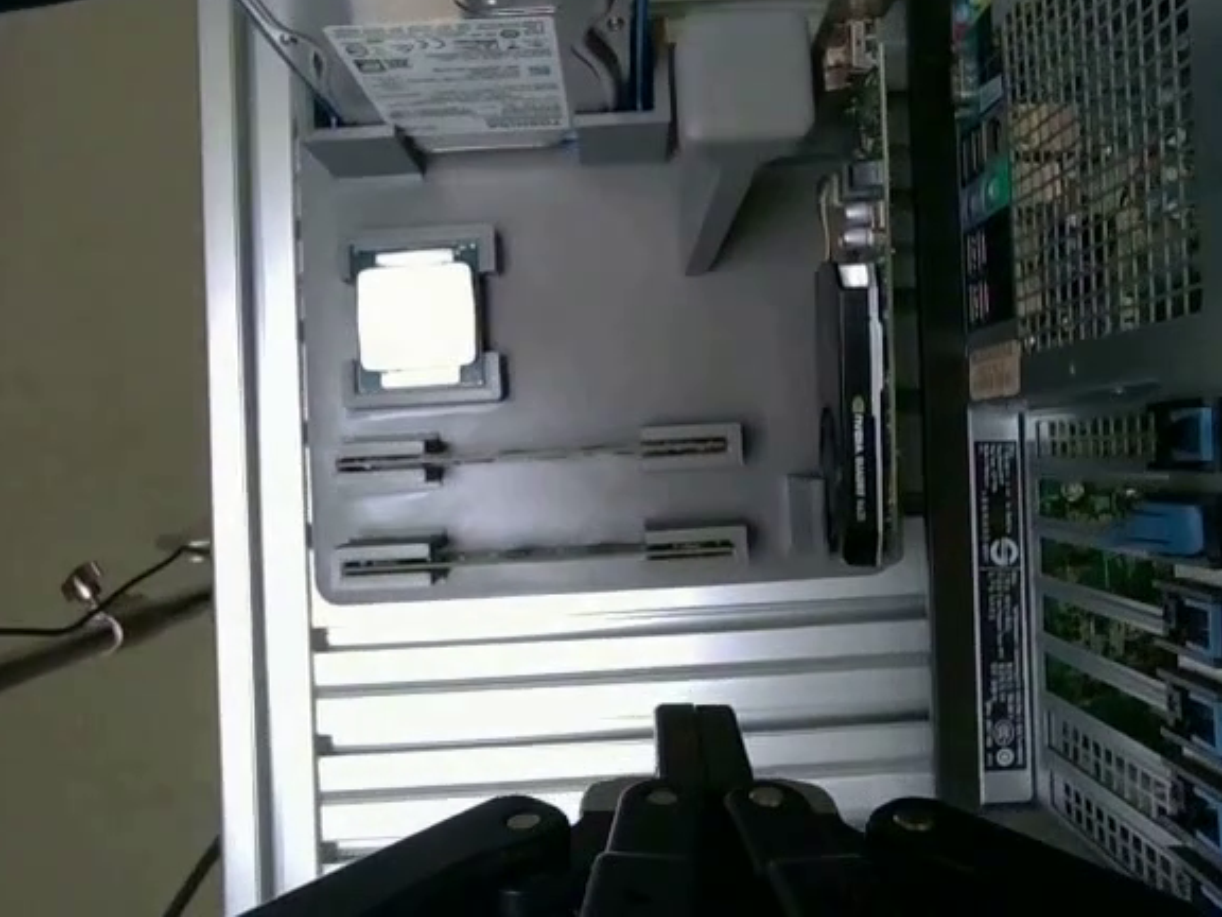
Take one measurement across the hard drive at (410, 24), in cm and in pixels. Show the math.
Real size: about 10.3 cm
Edge pixels: (255, 24), (633, 24)
Apparent size = 633 - 255 = 378 px
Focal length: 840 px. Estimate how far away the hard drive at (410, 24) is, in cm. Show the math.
Depth = focal length * real size / apparent size = 840 * 10.3 / 378 = 22.9 cm
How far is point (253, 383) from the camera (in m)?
0.324
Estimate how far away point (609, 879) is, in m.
0.084
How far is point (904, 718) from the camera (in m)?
0.317
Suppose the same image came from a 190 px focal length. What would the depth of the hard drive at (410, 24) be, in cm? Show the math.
Depth = focal length * real size / apparent size = 190 * 10.3 / 378 = 5.2 cm
